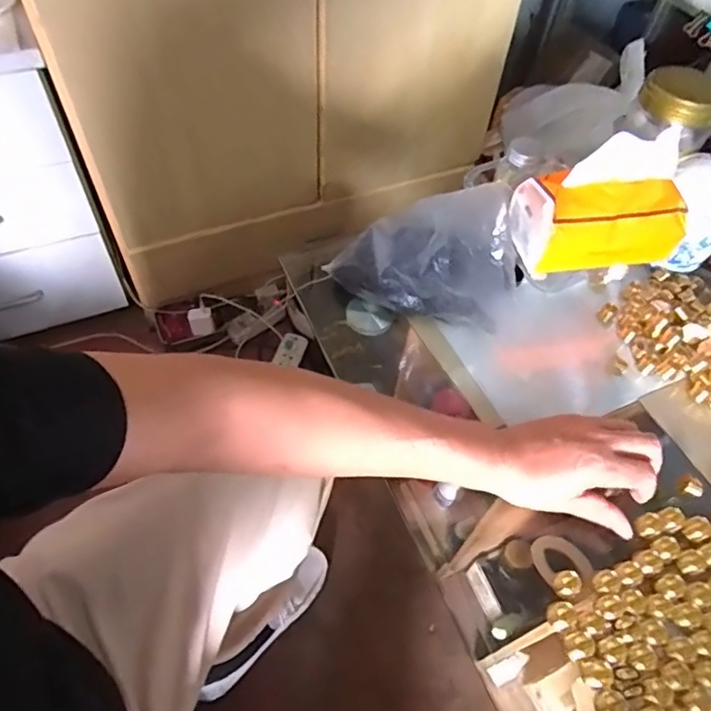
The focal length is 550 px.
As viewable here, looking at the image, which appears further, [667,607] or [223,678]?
[223,678]

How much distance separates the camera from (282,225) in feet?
3.67

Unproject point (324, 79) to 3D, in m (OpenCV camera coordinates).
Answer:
(-0.055, -0.489, 0.978)

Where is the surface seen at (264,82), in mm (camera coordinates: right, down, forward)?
(-196, -587, 1186)

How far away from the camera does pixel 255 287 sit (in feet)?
4.03

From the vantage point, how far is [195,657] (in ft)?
1.65

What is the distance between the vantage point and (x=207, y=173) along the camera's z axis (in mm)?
1443

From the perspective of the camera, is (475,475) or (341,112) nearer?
(475,475)

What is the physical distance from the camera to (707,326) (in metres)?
0.60

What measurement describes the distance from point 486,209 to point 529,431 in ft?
0.66

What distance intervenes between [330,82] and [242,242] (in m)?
0.34

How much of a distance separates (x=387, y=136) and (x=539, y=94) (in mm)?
318

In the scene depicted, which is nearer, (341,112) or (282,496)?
(282,496)

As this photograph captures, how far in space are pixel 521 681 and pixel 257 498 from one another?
58.7 centimetres

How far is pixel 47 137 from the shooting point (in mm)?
837

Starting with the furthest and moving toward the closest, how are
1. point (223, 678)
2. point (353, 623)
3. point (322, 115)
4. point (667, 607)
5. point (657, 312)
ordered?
point (322, 115), point (353, 623), point (223, 678), point (657, 312), point (667, 607)

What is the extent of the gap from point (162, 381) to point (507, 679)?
0.77 meters

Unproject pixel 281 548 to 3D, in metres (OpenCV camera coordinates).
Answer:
(-0.072, 0.187, 0.534)

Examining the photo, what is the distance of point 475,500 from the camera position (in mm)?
935

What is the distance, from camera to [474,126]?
113.5cm

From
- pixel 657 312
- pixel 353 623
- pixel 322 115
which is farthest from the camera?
pixel 322 115

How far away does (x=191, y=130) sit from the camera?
4.357ft

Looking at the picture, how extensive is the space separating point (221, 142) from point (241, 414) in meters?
1.17
